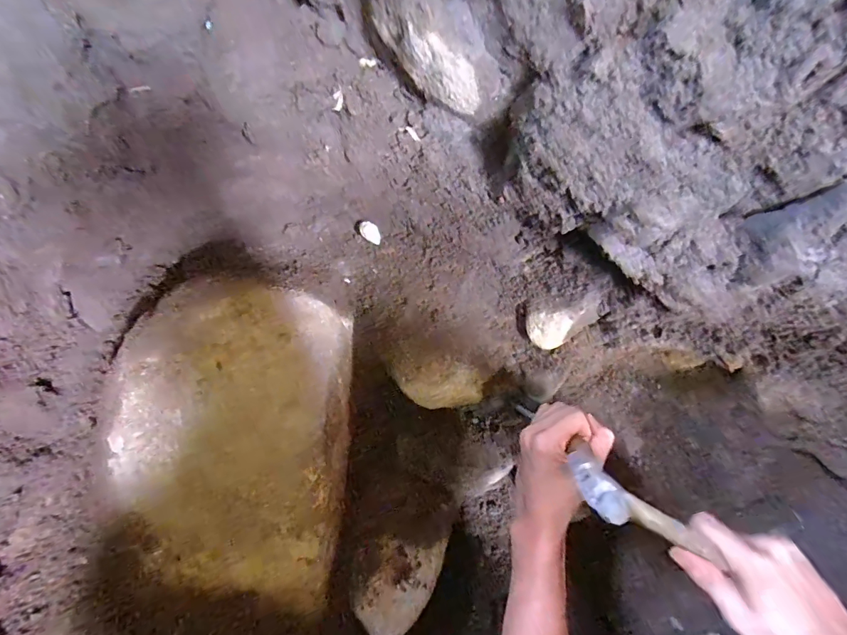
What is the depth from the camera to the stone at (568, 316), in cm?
46.1
